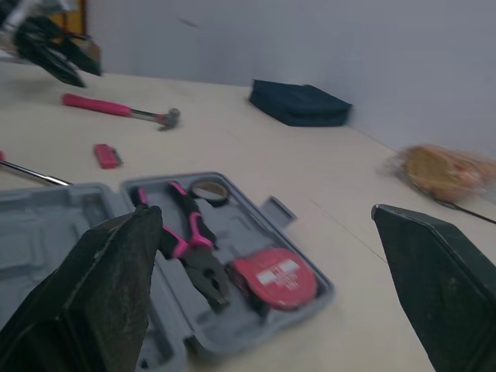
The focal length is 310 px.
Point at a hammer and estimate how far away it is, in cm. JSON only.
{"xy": [167, 120], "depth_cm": 50.0}
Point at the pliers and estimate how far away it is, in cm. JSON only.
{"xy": [204, 269], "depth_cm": 22.9}
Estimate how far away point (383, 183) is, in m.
0.499
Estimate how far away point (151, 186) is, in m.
0.310
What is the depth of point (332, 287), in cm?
23.2
